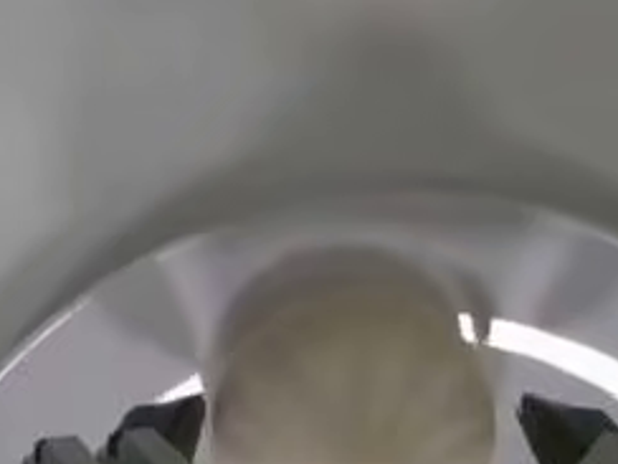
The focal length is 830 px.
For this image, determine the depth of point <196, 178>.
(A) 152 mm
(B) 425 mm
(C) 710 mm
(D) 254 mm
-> D
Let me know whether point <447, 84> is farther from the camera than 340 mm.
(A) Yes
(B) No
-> B
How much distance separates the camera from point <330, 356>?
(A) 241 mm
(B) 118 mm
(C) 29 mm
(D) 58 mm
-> A
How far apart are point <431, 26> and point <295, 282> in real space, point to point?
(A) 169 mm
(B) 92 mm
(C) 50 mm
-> B
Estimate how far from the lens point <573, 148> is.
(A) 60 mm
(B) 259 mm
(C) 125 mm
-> B
